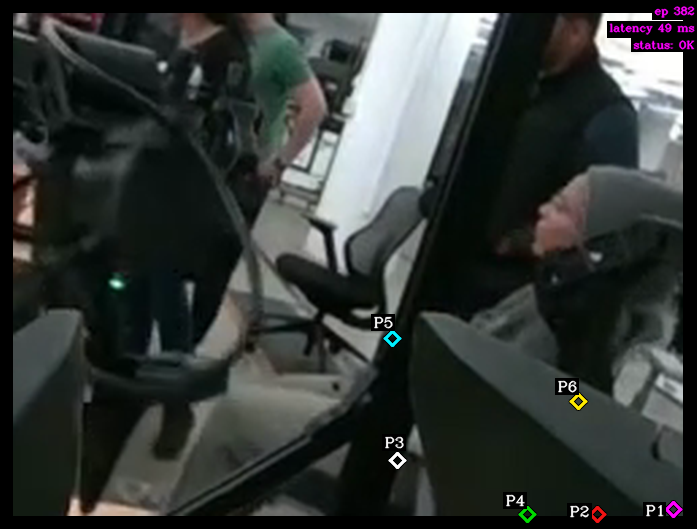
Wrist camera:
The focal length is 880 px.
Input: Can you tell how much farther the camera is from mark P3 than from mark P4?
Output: 68.3 cm
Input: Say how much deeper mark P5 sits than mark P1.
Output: 67.3 cm
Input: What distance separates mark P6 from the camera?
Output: 8.7 cm
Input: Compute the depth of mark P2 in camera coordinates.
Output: 7.4 cm
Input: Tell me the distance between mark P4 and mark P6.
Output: 1.1 cm
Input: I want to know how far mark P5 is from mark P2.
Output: 66.8 cm
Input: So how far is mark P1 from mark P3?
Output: 71.4 cm
